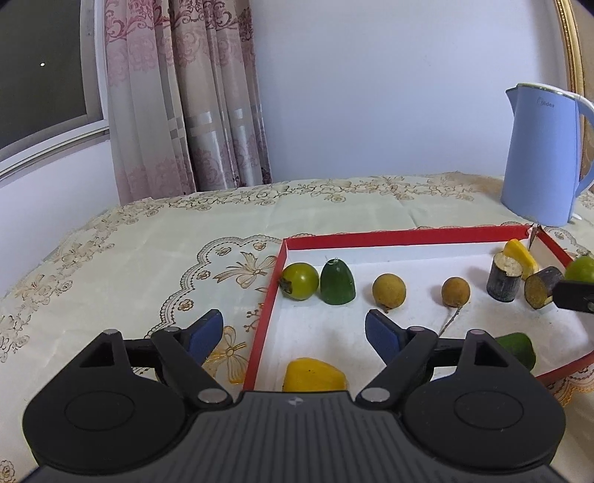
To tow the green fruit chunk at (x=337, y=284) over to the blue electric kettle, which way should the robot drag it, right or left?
right
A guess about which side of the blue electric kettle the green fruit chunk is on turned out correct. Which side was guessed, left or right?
left
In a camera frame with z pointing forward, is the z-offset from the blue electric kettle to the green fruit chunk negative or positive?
negative
